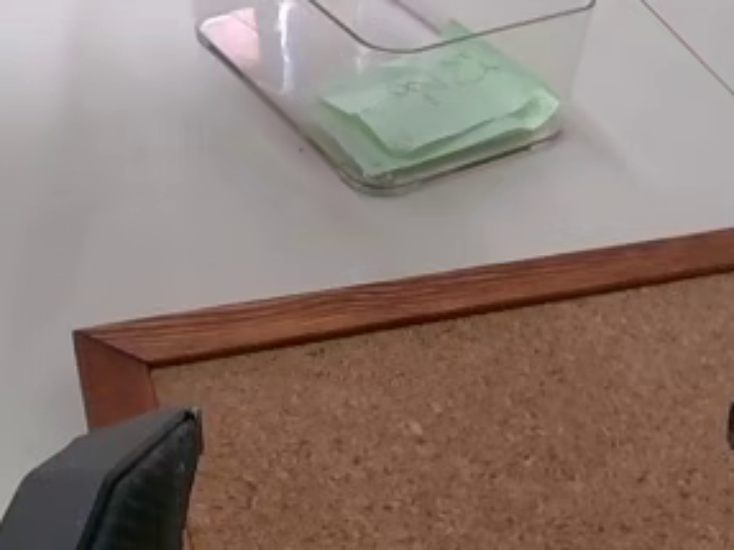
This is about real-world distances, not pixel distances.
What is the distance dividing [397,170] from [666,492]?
14.9 cm

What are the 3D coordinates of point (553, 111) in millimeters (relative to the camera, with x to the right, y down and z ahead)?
(69, -60, 380)

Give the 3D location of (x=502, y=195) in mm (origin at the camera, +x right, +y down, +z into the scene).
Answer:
(46, -27, 348)

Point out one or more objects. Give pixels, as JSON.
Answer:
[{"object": "clear box", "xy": [382, 39]}]

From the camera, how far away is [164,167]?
35.0 cm

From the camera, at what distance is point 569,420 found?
0.257 metres

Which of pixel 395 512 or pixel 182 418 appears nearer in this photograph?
pixel 182 418

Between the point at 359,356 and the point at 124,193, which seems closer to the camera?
the point at 359,356

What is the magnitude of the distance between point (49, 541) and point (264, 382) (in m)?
0.191

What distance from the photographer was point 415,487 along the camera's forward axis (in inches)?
9.32

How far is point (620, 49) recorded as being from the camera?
0.437m

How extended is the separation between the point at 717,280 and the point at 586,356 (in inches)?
2.31

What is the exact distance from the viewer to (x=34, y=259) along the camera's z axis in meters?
0.306

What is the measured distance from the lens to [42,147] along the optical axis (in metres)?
0.354

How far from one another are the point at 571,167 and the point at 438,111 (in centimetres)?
5.2

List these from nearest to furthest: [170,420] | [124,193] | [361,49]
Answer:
1. [170,420]
2. [124,193]
3. [361,49]

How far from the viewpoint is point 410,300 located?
0.288 meters

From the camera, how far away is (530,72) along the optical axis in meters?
0.375
